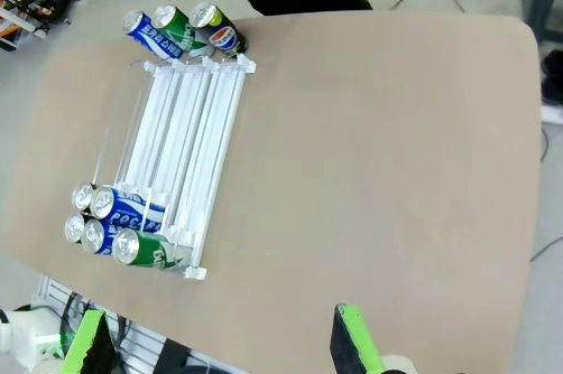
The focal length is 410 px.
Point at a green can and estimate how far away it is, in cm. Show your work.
Location: (144, 250)
Edges: (148, 266), (154, 234)
Size in the image = √((154 - 148)² + (266 - 234)²) = 33 px
Real size ≈ 4.7 cm
Distance from the camera = focal length × real size / size in the image = 410 × 4.7 / 33 = 58.4 cm
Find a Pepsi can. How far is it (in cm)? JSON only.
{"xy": [121, 208], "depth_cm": 60.8}
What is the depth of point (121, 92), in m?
0.858
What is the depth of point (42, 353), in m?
0.922
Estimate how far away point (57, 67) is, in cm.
104.4
